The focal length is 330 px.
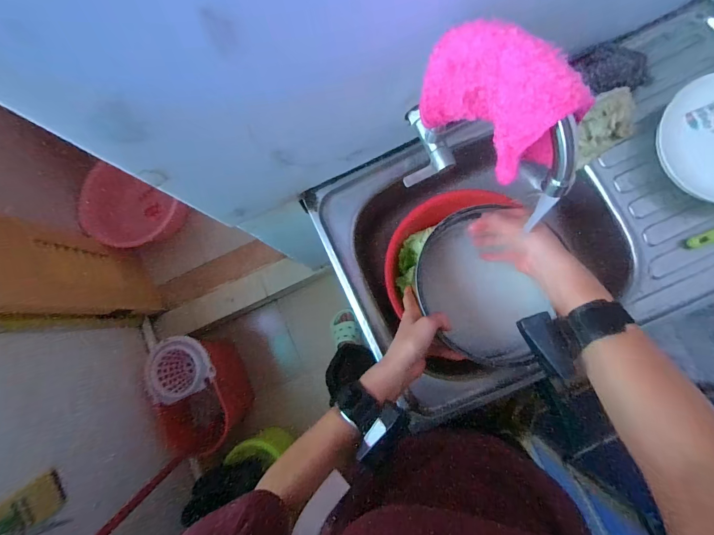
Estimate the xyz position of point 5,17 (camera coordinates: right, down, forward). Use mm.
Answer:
(-256, -182, 240)

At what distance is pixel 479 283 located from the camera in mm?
539

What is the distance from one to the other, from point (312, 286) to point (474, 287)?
0.816 m

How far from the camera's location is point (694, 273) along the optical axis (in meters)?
0.496

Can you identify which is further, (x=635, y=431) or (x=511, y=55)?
(x=635, y=431)

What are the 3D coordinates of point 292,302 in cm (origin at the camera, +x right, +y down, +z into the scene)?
(-25.0, 13.4, 127.9)

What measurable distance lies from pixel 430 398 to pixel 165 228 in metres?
1.034

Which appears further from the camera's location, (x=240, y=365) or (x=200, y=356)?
(x=240, y=365)

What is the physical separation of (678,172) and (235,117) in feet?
2.157

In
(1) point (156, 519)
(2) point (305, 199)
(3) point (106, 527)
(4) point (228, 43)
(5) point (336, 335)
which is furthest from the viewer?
(5) point (336, 335)

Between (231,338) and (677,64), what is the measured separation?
1349mm

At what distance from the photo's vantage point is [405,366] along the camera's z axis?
40.3cm

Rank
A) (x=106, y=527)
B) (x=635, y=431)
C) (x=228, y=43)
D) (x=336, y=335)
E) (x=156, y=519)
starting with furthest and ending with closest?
(x=336, y=335) > (x=156, y=519) > (x=106, y=527) > (x=228, y=43) > (x=635, y=431)

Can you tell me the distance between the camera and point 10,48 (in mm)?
242

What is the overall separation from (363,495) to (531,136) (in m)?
0.488

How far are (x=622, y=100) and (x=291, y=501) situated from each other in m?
0.683

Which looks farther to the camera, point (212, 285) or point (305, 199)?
point (212, 285)

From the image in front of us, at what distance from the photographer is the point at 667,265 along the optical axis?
50.2cm

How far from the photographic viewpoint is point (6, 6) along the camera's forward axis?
24.2 cm

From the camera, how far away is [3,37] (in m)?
0.238

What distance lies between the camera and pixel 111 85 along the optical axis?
1.041ft

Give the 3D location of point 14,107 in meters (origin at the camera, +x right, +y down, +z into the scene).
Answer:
(-0.249, -0.116, 0.240)

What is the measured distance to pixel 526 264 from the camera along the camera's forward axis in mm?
406
